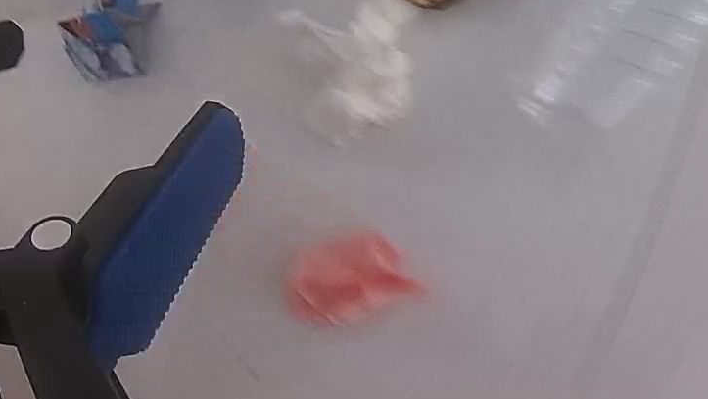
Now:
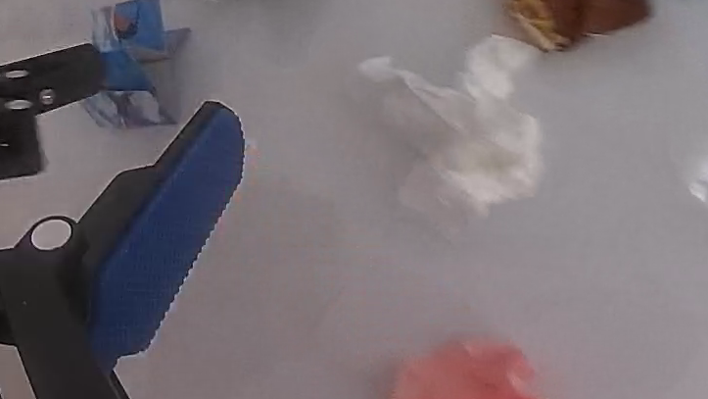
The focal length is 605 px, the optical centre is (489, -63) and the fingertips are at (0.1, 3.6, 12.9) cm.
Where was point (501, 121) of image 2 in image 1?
[378, 54]
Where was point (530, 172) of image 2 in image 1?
[399, 95]
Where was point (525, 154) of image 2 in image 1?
[395, 80]
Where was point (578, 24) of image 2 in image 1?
out of view
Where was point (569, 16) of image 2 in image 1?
out of view
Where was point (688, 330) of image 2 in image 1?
[524, 224]
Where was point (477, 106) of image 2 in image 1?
[362, 45]
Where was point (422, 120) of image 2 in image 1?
[322, 56]
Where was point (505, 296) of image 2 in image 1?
[378, 194]
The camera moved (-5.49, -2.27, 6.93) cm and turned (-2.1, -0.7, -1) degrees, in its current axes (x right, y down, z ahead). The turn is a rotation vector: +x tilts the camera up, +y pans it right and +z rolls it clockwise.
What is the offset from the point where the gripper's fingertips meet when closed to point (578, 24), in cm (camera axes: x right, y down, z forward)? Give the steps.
Match in image 1: out of view, so can't triangulate
Depth ≈ 24.4 cm
Right of the camera = (x - centre x) × depth / focal length = (578 - 489) × 24.4 / 605 = 3.6 cm
Down from the camera = (y - centre y) × depth / focal length = (24 - (-63)) × 24.4 / 605 = 3.5 cm
Offset = (right, down, depth) - fingertips = (3.6, 3.5, 24.4) - (0.1, 3.6, 12.9) = (3.5, -0.1, 11.5) cm
Is that point where the fingertips would close? no
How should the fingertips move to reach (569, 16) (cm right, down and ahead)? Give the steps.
Match in image 1: out of view, so can't triangulate
Depth ≈ 24.5 cm
Right of the camera = (x - centre x) × depth / focal length = (569 - 489) × 24.5 / 605 = 3.2 cm
Down from the camera = (y - centre y) × depth / focal length = (16 - (-63)) × 24.5 / 605 = 3.2 cm
Offset = (right, down, depth) - fingertips = (3.2, 3.2, 24.5) - (0.1, 3.6, 12.9) = (3.1, -0.4, 11.6) cm
Is that point where the fingertips would close? no
